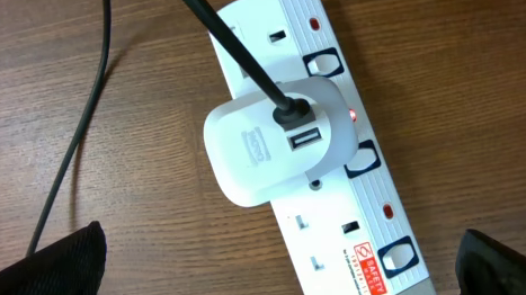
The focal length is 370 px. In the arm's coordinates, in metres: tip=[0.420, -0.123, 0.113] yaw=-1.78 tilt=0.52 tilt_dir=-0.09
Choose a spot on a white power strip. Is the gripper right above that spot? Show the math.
White power strip: pixel (336, 228)
Going straight down, the gripper lands at: (294, 195)
Gap right in the image ≈ 0.022 m
Gap up in the image ≈ -0.017 m
Image right, in the arm's axes = (cos(yaw), sin(yaw)) = (cos(-1.78), sin(-1.78)) = (-0.208, -0.978)
Image up, in the arm's axes = (-sin(yaw), cos(yaw)) = (0.978, -0.208)
Move = gap right × image right + gap up × image up = 0.022 × (-0.208, -0.978) + (-0.017) × (0.978, -0.208) = (-0.021, -0.018) m
New position = tip + move = (0.420, -0.123) + (-0.021, -0.018) = (0.399, -0.141) m
Length of the move = √((-0.021)² + (-0.018)²) = 0.028 m
Lined up (within 0.02 m)? 0.028 ≥ 0.02, so no
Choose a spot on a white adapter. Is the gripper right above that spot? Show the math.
White adapter: pixel (263, 148)
Going straight down, the gripper lands at: (294, 195)
Gap right in the image ≈ -0.013 m
Gap up in the image ≈ 0.024 m
Image right, in the arm's axes = (cos(yaw), sin(yaw)) = (cos(-1.78), sin(-1.78)) = (-0.208, -0.978)
Image up, in the arm's axes = (-sin(yaw), cos(yaw)) = (0.978, -0.208)
Move = gap right × image right + gap up × image up = -0.013 × (-0.208, -0.978) + 0.024 × (0.978, -0.208) = (0.026, 0.008) m
New position = tip + move = (0.420, -0.123) + (0.026, 0.008) = (0.446, -0.115) m
Length of the move = √(0.026² + 0.008²) = 0.027 m
Lined up (within 0.02 m)? 0.027 ≥ 0.02, so no
